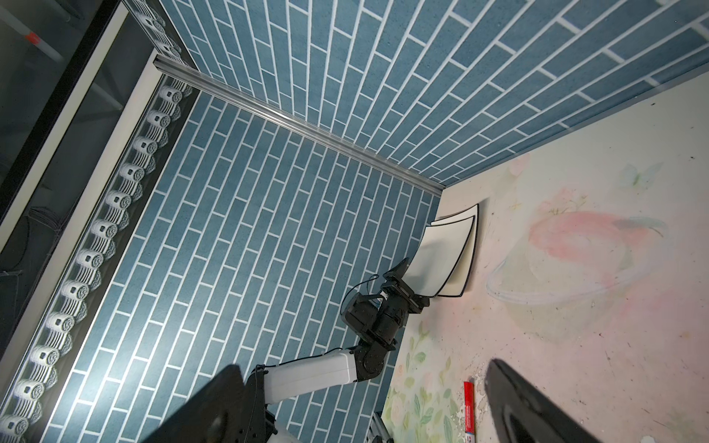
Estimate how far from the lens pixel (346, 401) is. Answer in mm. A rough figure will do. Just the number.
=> 792
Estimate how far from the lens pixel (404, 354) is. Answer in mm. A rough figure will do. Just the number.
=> 751
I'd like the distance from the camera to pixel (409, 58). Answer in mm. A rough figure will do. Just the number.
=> 462
